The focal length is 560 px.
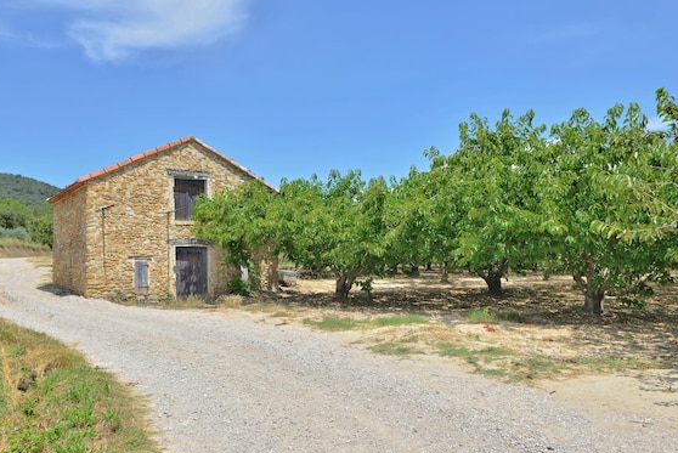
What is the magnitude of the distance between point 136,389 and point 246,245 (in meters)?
12.7

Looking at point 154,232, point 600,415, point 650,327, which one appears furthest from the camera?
point 154,232

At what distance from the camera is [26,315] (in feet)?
50.3

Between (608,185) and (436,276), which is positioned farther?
(436,276)

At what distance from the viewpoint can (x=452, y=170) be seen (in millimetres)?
19741

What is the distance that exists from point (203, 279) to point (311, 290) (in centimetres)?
576

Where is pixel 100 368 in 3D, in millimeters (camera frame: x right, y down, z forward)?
(-3851, 2293, 8917)

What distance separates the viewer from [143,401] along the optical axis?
727 centimetres

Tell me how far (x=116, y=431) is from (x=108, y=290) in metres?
14.4

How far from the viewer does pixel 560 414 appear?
6520mm

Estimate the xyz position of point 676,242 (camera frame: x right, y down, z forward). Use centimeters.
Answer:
(714, 34, 1207)

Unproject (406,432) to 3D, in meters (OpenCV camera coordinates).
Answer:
(0.71, 2.17, 5.91)

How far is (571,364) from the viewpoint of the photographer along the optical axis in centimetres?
926

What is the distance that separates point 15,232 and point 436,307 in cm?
5376

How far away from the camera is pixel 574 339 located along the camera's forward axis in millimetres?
11729

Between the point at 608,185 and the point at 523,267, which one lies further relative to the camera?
the point at 523,267

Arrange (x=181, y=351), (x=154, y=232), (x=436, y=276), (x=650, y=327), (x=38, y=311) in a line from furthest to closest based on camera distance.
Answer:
(x=436, y=276) → (x=154, y=232) → (x=38, y=311) → (x=650, y=327) → (x=181, y=351)

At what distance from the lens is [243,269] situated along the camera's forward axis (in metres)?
21.2

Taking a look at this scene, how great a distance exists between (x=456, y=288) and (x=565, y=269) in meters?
10.3

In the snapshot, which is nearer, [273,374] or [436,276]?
[273,374]

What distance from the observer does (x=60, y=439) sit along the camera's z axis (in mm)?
5369

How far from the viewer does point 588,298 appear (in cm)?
1537

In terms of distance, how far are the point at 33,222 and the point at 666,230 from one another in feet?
241
